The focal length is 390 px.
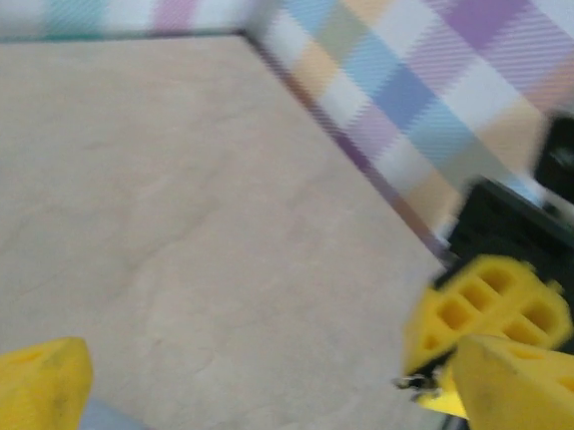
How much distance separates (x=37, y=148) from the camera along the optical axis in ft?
1.381

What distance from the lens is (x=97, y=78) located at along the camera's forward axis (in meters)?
0.525

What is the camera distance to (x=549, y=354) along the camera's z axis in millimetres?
80

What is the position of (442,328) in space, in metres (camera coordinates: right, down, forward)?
(0.059, 0.043, 0.152)

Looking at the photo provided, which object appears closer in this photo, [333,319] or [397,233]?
[333,319]

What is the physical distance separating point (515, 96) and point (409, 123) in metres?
0.169

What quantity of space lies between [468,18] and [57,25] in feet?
2.003

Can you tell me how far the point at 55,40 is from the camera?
54.3 cm

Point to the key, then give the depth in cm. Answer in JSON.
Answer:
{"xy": [412, 381], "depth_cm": 14.8}

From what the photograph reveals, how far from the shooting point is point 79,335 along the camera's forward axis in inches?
13.42

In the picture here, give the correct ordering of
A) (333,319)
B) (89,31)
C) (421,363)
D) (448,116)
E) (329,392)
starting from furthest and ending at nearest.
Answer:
(448,116), (89,31), (333,319), (329,392), (421,363)

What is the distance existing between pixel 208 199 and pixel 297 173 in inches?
7.07

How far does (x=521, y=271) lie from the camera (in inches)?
6.19

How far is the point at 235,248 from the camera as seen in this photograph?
0.483 m

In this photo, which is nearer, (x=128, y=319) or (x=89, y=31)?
(x=128, y=319)

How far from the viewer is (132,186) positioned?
0.457 m

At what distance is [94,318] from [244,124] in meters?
0.385

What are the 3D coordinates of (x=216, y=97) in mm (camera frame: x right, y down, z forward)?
(-117, -194, 637)
